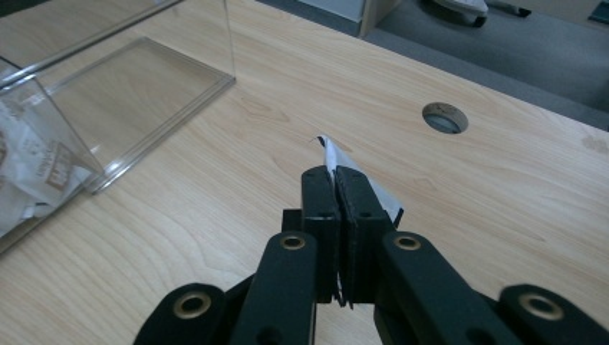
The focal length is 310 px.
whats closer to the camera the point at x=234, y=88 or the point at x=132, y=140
The point at x=132, y=140

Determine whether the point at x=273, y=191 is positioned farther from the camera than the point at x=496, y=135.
No

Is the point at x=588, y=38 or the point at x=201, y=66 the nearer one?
The point at x=201, y=66

